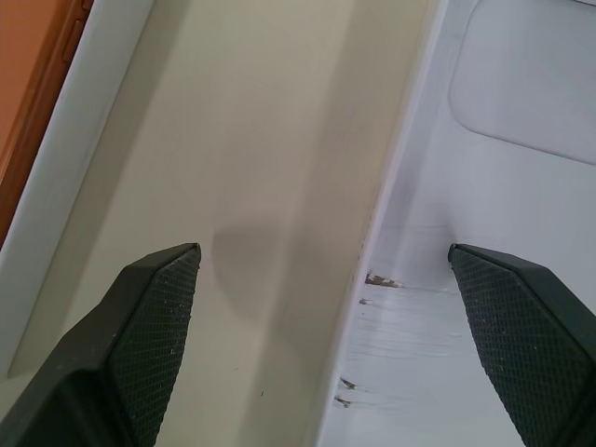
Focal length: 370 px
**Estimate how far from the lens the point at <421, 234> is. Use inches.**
The point at <421, 234> sits about 4.4in away.

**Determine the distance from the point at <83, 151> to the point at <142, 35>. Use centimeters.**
It comes to 4.1cm.

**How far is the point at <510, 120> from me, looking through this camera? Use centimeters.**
That's 11.0cm.

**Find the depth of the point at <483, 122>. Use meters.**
That's 0.110m.

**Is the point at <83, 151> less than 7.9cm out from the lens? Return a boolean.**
false

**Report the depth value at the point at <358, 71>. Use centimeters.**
It's roughly 11.5cm from the lens.

